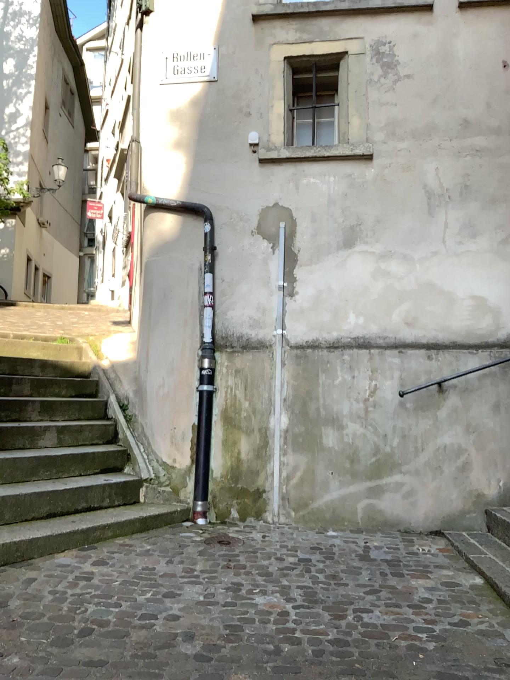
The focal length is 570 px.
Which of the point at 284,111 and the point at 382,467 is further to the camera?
the point at 284,111

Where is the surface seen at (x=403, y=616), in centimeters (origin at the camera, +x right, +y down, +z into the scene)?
(66, 124, 254)

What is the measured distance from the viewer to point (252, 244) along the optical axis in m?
4.58

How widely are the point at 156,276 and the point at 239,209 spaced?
2.85 ft

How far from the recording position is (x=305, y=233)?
4543 mm

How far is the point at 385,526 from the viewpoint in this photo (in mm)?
3961

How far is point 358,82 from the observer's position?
4625mm

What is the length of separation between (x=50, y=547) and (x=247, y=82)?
380 cm

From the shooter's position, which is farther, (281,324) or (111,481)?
(281,324)

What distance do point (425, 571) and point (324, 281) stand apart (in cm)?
221

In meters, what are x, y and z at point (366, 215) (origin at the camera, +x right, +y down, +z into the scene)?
(0.87, -0.97, 4.52)

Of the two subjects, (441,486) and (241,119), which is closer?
(441,486)

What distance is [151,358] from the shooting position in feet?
15.1

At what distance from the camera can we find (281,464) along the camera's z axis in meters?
4.17

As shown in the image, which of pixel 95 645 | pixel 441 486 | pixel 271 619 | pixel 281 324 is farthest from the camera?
pixel 281 324

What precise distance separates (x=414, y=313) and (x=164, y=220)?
217 cm

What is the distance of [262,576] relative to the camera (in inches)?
118

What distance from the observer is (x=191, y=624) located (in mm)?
2443

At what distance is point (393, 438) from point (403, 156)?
2210 mm

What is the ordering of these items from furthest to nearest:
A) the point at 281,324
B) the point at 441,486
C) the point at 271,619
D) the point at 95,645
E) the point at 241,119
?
the point at 241,119 > the point at 281,324 > the point at 441,486 > the point at 271,619 > the point at 95,645

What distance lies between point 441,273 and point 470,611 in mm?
2512

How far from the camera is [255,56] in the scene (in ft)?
15.6

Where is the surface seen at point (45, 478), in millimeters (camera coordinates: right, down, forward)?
(-1455, 967, 3938)
